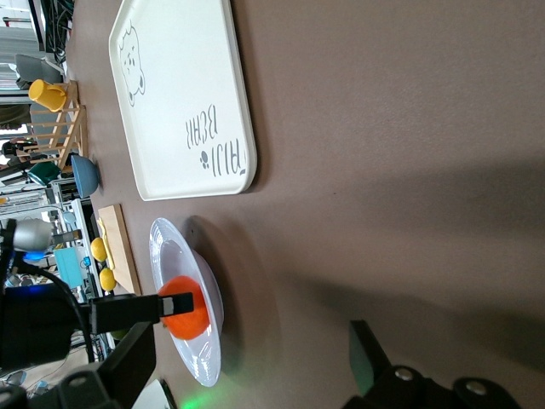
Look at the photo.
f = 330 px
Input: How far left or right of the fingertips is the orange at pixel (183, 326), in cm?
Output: Looks like 8.9 cm left.
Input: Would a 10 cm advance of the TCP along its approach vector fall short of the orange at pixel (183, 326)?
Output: yes
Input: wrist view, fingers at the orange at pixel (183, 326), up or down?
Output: Looks like down.
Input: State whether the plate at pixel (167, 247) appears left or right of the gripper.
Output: It's left for the plate at pixel (167, 247).
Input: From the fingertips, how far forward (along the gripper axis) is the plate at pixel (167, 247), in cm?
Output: 28.8 cm.
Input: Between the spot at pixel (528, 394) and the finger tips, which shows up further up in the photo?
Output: In the photo, the finger tips appear further up.
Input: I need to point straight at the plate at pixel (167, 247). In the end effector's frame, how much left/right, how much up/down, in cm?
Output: It's 13.4 cm left and 3.1 cm down.
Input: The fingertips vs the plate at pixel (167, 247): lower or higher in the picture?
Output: In the picture, the fingertips appear lower than the plate at pixel (167, 247).
